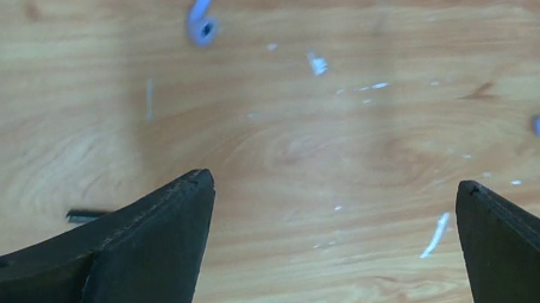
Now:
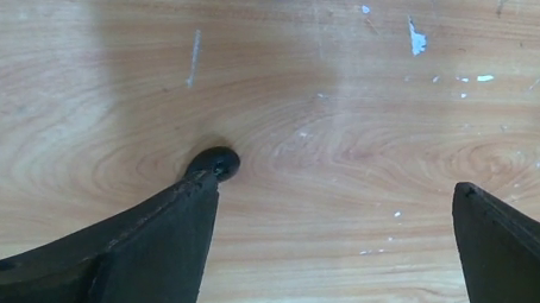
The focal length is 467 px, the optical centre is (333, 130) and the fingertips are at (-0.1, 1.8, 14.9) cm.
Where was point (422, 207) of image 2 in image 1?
[358, 199]
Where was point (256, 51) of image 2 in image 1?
[194, 88]
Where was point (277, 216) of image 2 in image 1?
[234, 220]
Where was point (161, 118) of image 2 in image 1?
[129, 148]
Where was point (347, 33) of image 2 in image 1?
[262, 66]
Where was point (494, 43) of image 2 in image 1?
[379, 58]
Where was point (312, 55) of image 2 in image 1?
[237, 86]
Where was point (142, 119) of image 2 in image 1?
[115, 151]
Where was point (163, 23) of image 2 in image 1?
[123, 76]
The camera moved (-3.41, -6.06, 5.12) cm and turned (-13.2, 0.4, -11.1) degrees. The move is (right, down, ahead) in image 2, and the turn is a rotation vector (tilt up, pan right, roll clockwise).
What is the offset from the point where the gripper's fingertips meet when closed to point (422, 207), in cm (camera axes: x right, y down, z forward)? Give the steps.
Match in image 1: (358, 199)
Lens distortion: small
With the camera's turn undone = (358, 199) rotated by (13.2, -0.4, 11.1) degrees = (351, 95)
Disparity in y = 95 − 207 = -112 px
Pixels from centre = 95 − 130 = -35 px
Depth = (focal length × move down − pixels from centre × move ahead) / disparity = (467 × (-6.06) − (-35) × 5.12) / (-112) = (-2830.02 − (-179.2)) / (-112) = -2650.82 / (-112) = 23.7 cm
Right of the camera = (x − centre x) × depth / focal length = (422 − 333) × 23.7 / 467 = 4.5 cm
Down from the camera = (y − centre y) × depth / focal length = (207 − 130) × 23.7 / 467 = 3.9 cm
Offset = (right, down, depth) − fingertips = (4.5, 3.9, 23.7) − (-0.1, 1.8, 14.9) = (4.6, 2.1, 8.8) cm
Between the fingers? no
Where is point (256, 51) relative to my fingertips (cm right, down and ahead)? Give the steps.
Match in image 1: (194, 88)
Lens distortion: small
With the camera's turn undone = (194, 88) rotated by (13.2, -0.4, 11.1) degrees = (205, -53)
Disparity in y = -53 − 51 = -104 px
Pixels from centre = -53 − 130 = -183 px
Depth = (focal length × move down − pixels from centre × move ahead) / disparity = (467 × (-6.06) − (-183) × 5.12) / (-104) = (-2830.02 − (-936.96)) / (-104) = -1893.06 / (-104) = 18.2 cm
Right of the camera = (x − centre x) × depth / focal length = (256 − 333) × 18.2 / 467 = -3.0 cm
Down from the camera = (y − centre y) × depth / focal length = (51 − 130) × 18.2 / 467 = -3.1 cm
Offset = (right, down, depth) − fingertips = (-3.0, -3.1, 18.2) − (-0.1, 1.8, 14.9) = (-2.9, -4.9, 3.3) cm
Between the fingers? no
